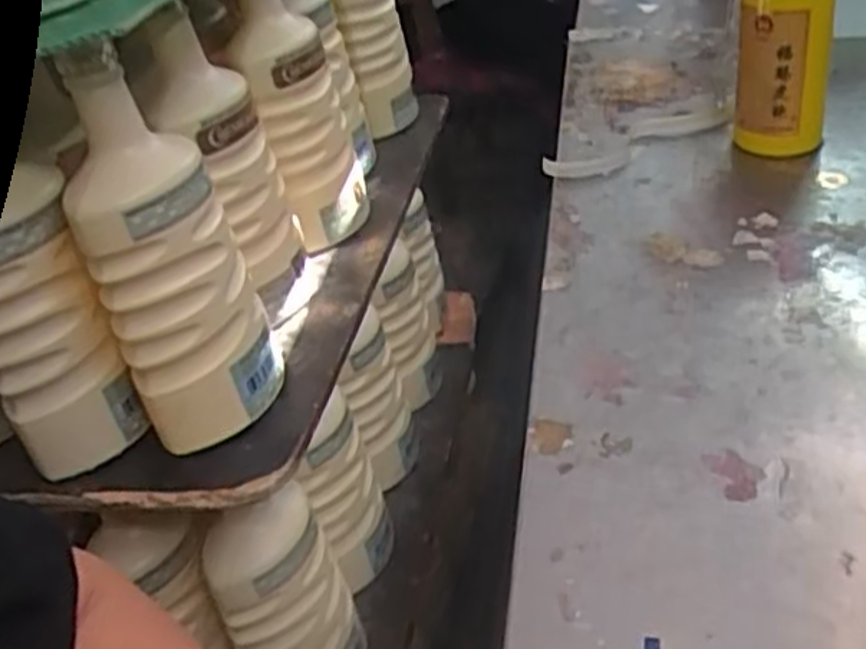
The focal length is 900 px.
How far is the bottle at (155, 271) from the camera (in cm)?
50.7
